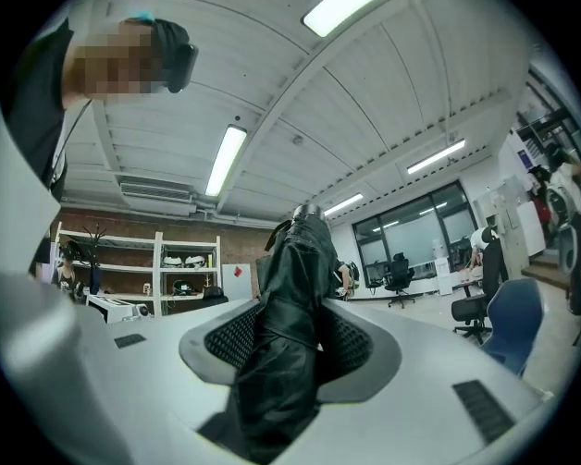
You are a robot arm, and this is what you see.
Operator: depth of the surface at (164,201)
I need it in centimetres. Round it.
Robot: The range from the camera to the surface at (164,201) is 194 centimetres.
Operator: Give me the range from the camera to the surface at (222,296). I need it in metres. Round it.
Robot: The distance from the camera to the surface at (222,296) is 2.00 metres.
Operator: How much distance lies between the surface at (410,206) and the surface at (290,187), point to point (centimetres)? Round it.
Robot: The distance from the surface at (410,206) to the surface at (290,187) is 348 centimetres.
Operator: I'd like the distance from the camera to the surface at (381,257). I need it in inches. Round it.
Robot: The range from the camera to the surface at (381,257) is 154 inches.
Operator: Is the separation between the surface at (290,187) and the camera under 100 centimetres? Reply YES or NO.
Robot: NO
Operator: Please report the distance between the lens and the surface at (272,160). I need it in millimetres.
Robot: Measured from the camera, the surface at (272,160) is 2059 millimetres away.
